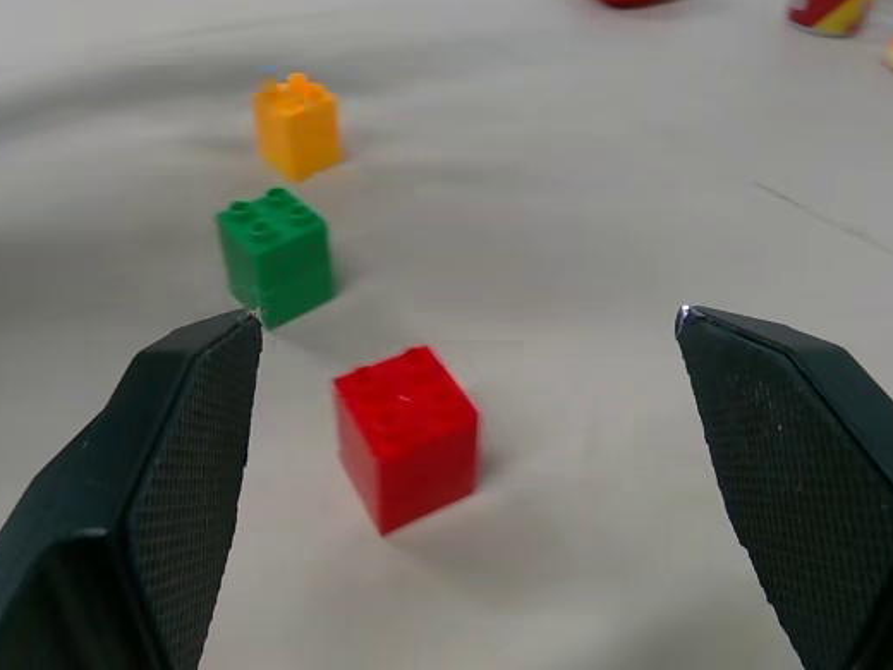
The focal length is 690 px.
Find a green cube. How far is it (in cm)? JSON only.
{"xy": [279, 253], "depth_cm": 24.1}
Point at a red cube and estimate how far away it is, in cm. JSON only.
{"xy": [409, 435], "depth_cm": 17.5}
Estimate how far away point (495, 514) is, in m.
0.19
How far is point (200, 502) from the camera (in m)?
0.07
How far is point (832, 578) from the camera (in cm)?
6.7
